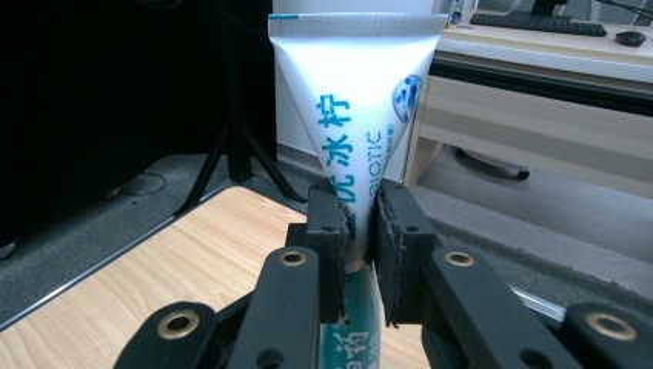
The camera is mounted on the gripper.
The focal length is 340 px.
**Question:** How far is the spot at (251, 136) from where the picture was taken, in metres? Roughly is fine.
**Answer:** 1.54 m.

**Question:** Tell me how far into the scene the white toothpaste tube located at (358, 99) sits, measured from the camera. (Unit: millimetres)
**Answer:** 83 mm.

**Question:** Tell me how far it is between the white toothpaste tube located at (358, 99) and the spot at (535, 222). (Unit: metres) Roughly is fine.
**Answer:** roughly 1.67 m

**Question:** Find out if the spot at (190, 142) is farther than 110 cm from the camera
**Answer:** Yes

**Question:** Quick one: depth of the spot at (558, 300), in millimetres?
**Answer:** Close to 1142 mm.

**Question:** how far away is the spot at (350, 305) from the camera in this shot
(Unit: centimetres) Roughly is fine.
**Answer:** The spot at (350, 305) sits about 10 cm away.

